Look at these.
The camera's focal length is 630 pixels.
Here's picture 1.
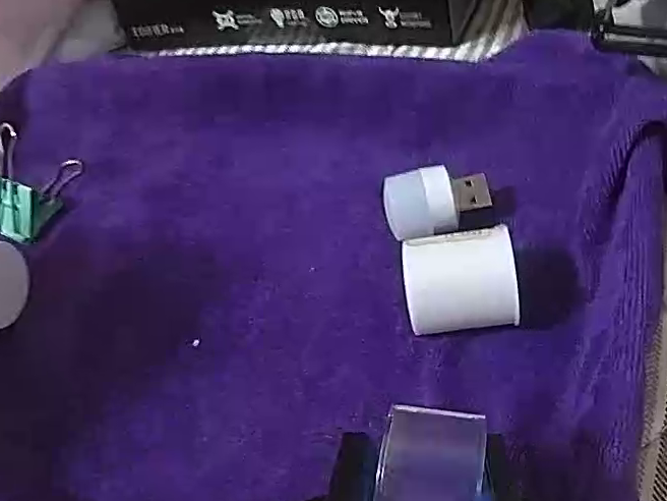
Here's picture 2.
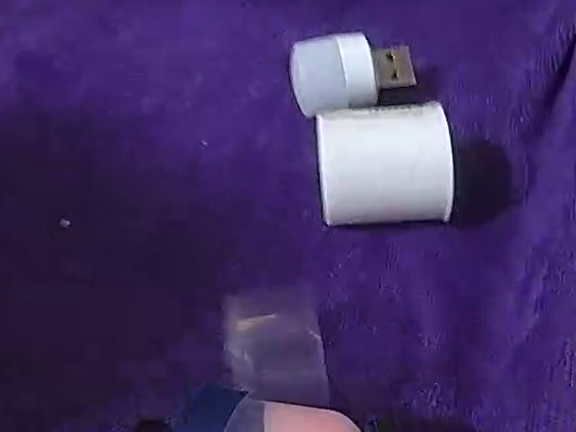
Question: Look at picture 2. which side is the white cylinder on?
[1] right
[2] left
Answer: [1]

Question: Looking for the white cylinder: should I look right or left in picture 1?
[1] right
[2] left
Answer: [1]

